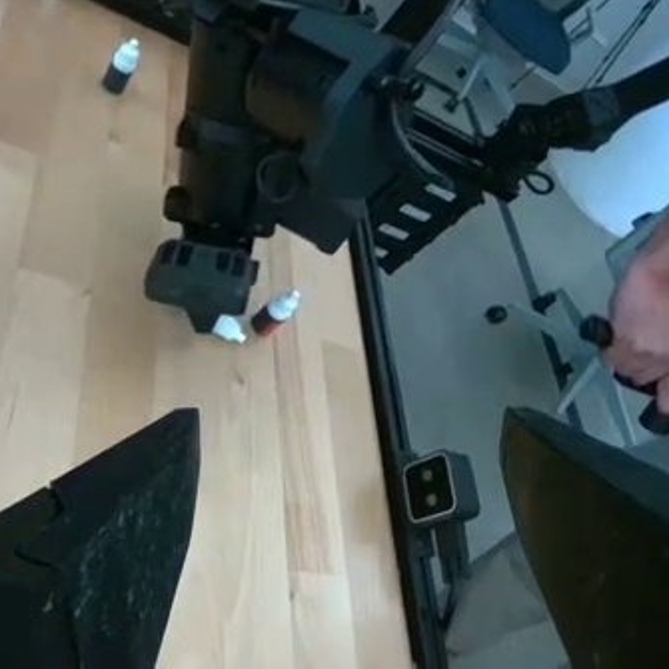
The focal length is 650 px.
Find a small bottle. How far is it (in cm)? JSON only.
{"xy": [274, 316], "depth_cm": 47.8}
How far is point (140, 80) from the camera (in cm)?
57.3
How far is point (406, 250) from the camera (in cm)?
89.3
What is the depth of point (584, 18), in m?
3.063
